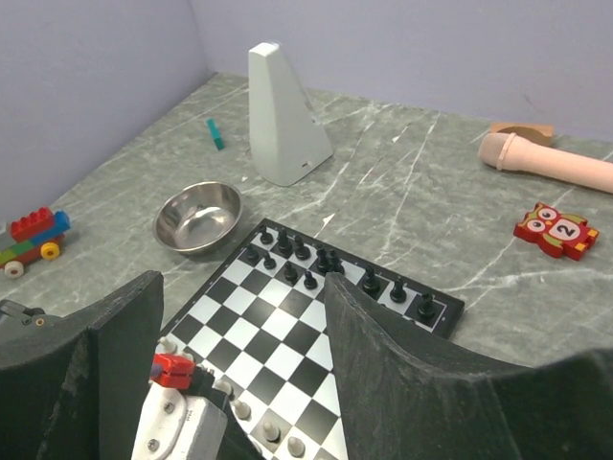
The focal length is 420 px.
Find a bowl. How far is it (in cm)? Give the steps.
Pixel: (200, 213)
Opposite edges: (167, 248), (230, 185)
Size in the image = √((230 − 167)² + (248 − 185)²) = 89 px
Physical size ≈ 13.4 cm
Distance = focal length × physical size / size in the image = 420 × 13.4 / 89 = 63.2 cm
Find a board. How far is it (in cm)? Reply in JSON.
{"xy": [248, 326], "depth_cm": 48.5}
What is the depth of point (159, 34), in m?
0.89
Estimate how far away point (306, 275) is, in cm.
49.3
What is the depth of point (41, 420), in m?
0.07
